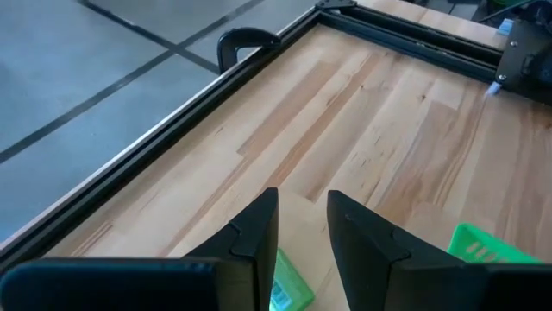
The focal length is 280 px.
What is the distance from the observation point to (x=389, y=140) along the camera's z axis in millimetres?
366

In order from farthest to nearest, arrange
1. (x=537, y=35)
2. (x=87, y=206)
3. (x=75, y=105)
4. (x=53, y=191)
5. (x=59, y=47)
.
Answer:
1. (x=59, y=47)
2. (x=75, y=105)
3. (x=53, y=191)
4. (x=537, y=35)
5. (x=87, y=206)

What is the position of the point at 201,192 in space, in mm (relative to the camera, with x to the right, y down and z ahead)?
(-86, 39, 317)

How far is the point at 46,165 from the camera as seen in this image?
4.780 ft

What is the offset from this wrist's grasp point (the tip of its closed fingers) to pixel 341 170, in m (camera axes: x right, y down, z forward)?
(0.067, -0.004, 0.227)

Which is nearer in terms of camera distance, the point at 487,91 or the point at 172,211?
the point at 172,211

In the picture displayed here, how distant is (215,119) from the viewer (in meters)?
0.384

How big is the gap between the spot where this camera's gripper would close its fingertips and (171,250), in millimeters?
216

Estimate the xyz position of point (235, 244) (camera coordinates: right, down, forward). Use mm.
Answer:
(-10, 20, 64)

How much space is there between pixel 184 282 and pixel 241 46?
1.534 feet

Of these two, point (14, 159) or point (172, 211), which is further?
point (14, 159)

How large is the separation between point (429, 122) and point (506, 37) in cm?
30.1

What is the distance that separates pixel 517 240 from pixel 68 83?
7.755 feet

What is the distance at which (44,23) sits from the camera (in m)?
2.311

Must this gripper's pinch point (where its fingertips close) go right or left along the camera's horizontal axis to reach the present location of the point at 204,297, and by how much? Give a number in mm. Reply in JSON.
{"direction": "left", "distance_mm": 19}

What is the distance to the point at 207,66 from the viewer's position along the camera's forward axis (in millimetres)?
1998

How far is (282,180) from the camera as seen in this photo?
0.328 meters

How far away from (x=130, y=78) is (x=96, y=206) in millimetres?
1904

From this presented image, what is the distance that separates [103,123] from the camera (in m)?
1.648

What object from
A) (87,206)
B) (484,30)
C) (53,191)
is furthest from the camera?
(53,191)

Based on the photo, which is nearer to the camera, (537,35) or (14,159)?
(537,35)

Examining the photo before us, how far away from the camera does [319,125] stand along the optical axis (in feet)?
1.250

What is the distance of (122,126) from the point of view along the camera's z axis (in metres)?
1.630

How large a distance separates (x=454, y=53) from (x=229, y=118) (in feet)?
1.268

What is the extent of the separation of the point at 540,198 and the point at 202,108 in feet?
1.382

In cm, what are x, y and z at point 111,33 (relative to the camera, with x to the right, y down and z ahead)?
(-135.2, -101.5, 225.2)

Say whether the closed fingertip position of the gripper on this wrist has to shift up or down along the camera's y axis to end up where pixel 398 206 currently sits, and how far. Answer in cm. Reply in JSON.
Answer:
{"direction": "down", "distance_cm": 3.4}
